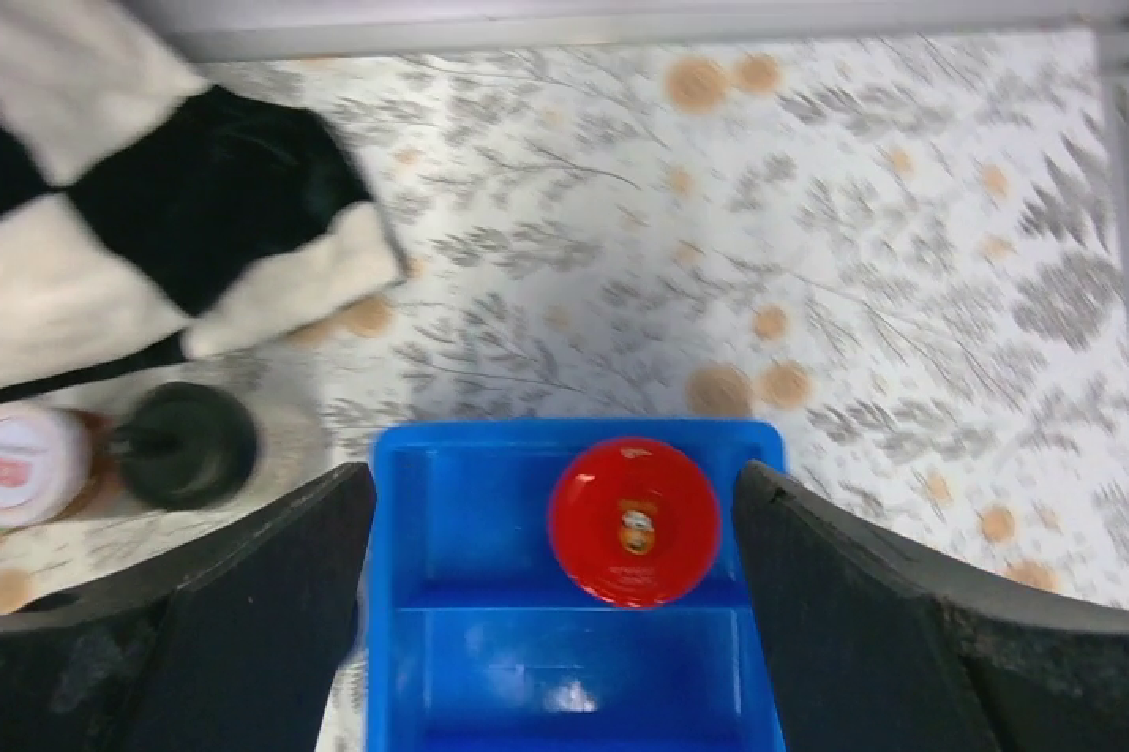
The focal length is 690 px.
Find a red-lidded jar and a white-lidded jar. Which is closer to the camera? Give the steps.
Red-lidded jar: pixel (637, 522), depth ≈ 26.6 cm
White-lidded jar: pixel (22, 451), depth ≈ 33.1 cm
Comparison: 26.6 < 33.1
Closer to the camera: red-lidded jar
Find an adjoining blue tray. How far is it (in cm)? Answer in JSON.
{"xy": [520, 672], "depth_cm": 39.4}
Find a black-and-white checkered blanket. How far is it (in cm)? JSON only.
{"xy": [130, 221], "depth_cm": 37.5}
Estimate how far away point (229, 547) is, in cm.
9.4
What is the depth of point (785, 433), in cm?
40.5
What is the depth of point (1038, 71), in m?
0.43
